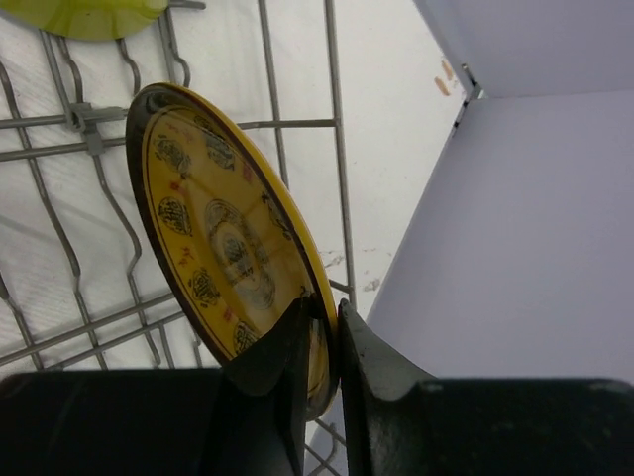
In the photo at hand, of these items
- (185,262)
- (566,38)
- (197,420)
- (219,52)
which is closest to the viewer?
(197,420)

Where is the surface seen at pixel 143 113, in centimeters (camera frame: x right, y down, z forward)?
(-7.7, -5.5, 16.3)

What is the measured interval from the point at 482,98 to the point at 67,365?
511 mm

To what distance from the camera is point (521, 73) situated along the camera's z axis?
432 millimetres

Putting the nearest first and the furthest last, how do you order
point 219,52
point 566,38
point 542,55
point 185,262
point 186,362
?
point 185,262 → point 219,52 → point 186,362 → point 566,38 → point 542,55

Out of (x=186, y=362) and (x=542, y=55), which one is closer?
(x=186, y=362)

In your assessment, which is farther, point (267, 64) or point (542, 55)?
point (542, 55)

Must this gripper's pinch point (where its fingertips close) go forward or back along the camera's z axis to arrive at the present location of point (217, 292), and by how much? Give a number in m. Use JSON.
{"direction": "forward", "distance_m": 0.053}

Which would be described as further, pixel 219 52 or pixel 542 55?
pixel 542 55

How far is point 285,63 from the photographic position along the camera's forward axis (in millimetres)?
281

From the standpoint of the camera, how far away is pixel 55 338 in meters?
0.216

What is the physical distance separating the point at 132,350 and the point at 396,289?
0.296m

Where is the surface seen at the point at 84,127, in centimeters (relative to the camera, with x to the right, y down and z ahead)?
(-12.4, -6.0, 19.9)

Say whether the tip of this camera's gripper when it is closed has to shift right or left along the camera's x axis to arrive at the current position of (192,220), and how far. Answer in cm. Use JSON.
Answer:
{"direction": "left", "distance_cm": 6.4}

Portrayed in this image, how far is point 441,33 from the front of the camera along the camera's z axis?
0.418 meters

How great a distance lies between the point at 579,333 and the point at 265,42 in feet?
1.132

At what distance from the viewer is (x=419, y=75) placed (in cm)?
38.5

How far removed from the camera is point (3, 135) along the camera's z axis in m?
0.185

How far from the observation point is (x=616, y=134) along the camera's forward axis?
0.380 metres

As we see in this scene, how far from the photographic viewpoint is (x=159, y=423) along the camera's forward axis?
0.103 feet

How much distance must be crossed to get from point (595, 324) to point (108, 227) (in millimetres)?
381

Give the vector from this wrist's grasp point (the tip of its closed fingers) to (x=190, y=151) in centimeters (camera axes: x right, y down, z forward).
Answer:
(-5.6, -5.8, 1.7)

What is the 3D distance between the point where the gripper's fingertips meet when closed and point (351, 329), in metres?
0.047

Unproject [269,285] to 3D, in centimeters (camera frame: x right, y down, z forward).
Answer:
(-2.5, 1.8, 17.5)

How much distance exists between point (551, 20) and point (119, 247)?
413mm

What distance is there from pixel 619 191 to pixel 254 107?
0.339 meters

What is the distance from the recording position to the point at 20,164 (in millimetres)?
192
